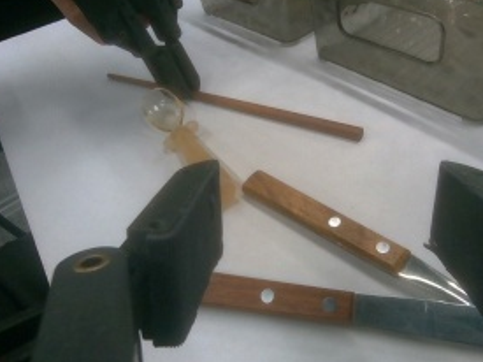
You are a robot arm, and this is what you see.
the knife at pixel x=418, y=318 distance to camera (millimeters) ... 151
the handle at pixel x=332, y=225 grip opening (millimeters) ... 14
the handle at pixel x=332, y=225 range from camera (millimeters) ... 187
